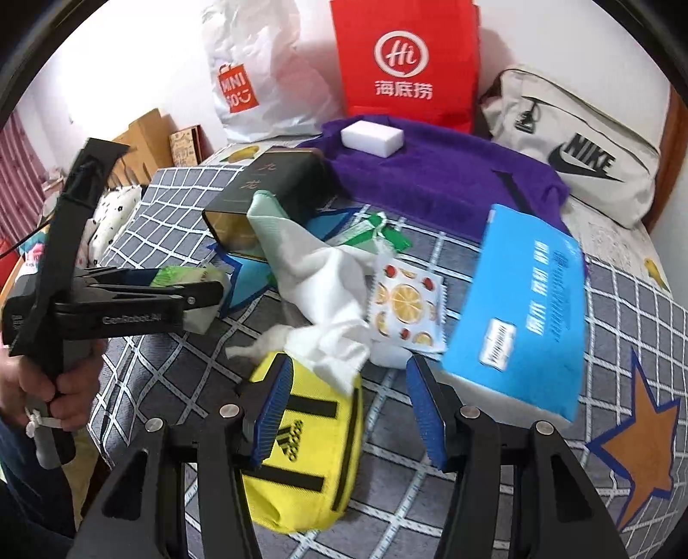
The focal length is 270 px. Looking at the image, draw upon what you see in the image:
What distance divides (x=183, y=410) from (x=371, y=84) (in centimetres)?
50.8

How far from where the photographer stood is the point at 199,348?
19.3 cm

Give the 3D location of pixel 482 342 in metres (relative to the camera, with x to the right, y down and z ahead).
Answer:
(0.067, 0.025, 0.120)

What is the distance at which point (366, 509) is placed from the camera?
0.12 m

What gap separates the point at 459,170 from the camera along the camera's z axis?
12.37 inches

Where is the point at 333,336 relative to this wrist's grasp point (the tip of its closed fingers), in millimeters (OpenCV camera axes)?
(-10, -14, 7)

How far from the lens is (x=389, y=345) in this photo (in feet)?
0.55

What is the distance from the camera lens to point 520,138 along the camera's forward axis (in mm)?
283

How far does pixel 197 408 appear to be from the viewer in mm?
164

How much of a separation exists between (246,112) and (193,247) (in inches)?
11.48

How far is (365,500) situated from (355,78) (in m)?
0.54

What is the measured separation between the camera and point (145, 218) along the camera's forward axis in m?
0.33

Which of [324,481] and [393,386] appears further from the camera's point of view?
[393,386]

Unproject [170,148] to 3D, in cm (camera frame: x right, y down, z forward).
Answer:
(-64.7, -51.9, 68.4)

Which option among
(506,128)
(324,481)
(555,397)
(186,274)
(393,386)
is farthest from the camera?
(506,128)

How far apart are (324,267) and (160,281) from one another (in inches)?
6.09

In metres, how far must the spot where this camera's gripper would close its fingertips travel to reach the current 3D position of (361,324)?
0.03

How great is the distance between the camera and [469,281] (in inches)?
8.38

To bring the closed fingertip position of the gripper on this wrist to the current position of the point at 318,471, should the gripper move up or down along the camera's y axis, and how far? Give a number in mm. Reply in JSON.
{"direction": "down", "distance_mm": 64}

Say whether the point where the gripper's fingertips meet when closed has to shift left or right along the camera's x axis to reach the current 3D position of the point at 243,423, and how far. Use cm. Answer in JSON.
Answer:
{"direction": "left", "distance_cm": 3.4}

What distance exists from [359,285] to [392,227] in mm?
103

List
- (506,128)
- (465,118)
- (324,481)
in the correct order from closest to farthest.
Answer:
(324,481), (506,128), (465,118)

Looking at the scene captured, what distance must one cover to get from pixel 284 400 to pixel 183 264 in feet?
0.79

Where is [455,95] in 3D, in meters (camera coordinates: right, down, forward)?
(0.163, -0.305, 0.300)

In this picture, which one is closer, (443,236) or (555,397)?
(555,397)

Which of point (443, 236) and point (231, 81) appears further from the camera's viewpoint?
point (231, 81)

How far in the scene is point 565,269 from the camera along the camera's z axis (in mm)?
137
